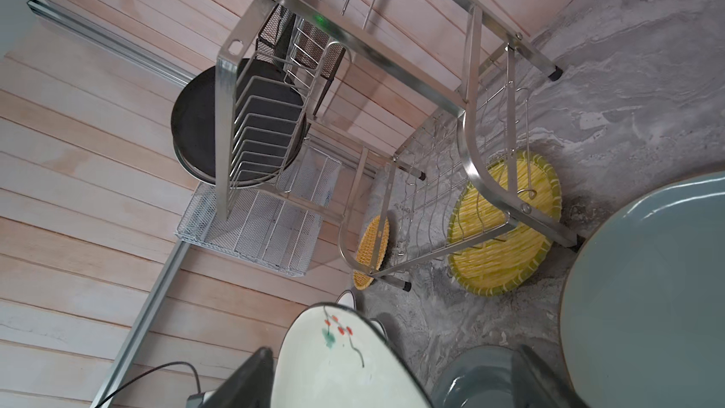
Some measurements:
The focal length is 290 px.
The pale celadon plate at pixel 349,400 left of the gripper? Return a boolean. true
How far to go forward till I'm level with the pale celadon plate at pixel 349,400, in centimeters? 3.3 centimeters
